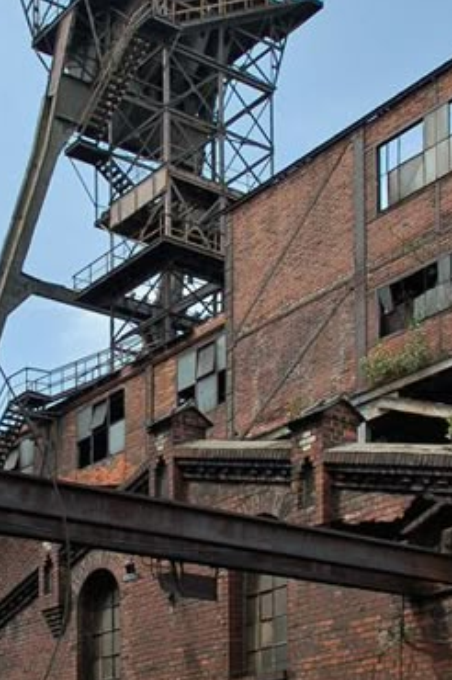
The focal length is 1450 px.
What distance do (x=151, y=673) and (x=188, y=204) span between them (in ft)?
67.5

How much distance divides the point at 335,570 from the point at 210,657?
501 cm

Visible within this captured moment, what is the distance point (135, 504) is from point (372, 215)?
16.0m

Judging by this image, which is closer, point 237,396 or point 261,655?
point 261,655

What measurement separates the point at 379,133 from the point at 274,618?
1205cm

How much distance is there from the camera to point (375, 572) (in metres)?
14.2

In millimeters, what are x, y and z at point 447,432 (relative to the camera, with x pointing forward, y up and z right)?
(24320, -1553, 3699)

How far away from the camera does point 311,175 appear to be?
2907 cm

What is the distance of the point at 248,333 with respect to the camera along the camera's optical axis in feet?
99.4

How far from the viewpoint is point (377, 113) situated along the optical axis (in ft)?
89.7

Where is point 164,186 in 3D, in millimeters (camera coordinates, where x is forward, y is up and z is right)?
(38053, 4005, -1611)

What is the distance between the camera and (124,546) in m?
11.9

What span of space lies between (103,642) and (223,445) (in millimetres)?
4045

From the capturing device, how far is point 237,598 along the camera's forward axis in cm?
1860

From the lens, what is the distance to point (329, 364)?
27.5 meters

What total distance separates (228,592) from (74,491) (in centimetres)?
755

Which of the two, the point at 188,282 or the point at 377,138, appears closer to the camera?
the point at 377,138

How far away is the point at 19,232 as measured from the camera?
39.6 metres

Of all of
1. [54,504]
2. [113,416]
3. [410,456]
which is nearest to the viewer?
[54,504]

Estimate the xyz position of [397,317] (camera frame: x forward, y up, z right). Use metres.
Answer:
(26.29, 0.41, 3.10)

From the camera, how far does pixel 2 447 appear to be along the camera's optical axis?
128 feet

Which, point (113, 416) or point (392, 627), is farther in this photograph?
point (113, 416)

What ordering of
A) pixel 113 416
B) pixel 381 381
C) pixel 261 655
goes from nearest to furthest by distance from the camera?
pixel 261 655 → pixel 381 381 → pixel 113 416
